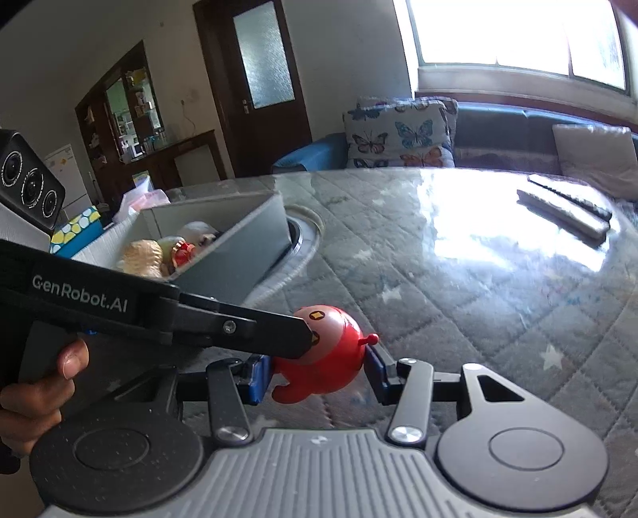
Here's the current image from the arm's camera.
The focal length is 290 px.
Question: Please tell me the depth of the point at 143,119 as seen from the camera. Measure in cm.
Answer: Approximately 279.6 cm.

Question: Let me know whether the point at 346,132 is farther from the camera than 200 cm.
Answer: No.

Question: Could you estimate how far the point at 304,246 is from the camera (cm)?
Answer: Approximately 35.4 cm.

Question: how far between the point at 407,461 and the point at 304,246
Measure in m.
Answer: Approximately 0.318 m.

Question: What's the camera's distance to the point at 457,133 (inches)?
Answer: Approximately 58.1 in.

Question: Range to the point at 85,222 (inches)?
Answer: Approximately 19.7 in.

